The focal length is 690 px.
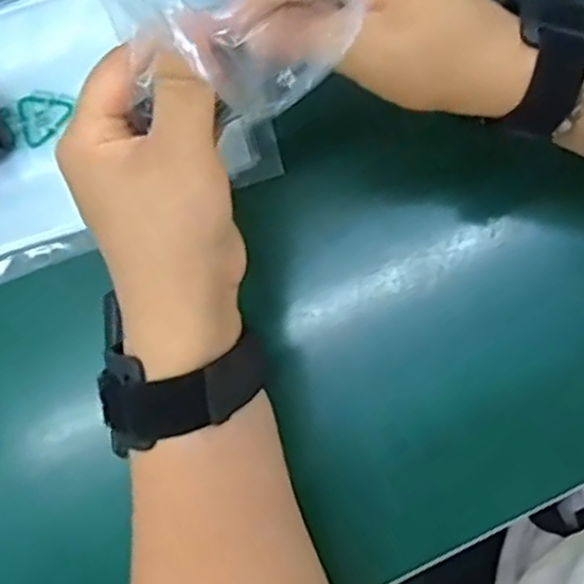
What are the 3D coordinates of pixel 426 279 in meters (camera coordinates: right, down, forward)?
(0.082, -0.010, 0.411)

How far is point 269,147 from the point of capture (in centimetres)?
36.7

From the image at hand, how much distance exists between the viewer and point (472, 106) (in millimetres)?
255

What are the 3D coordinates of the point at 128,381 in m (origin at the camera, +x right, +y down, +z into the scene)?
(-0.057, 0.029, 0.263)

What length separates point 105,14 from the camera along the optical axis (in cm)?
39.0

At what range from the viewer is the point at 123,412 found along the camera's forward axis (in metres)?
0.270

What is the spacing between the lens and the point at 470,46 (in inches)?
9.33

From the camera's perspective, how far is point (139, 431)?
0.267 m

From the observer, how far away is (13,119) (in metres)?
0.381

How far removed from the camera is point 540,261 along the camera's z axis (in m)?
0.386

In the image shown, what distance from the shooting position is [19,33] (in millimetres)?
390

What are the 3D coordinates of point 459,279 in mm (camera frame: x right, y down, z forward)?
(101, -10, 405)
